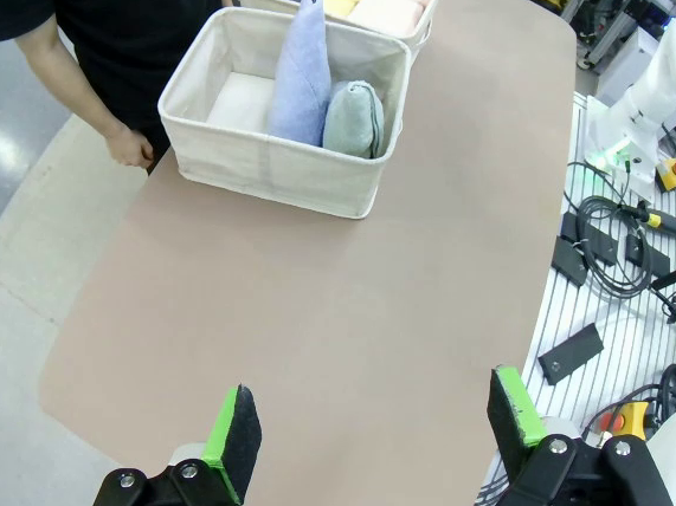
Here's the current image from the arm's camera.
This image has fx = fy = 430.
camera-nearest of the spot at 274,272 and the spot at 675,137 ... the spot at 274,272
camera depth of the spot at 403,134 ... 65.0 cm
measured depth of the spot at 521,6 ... 83.5 cm
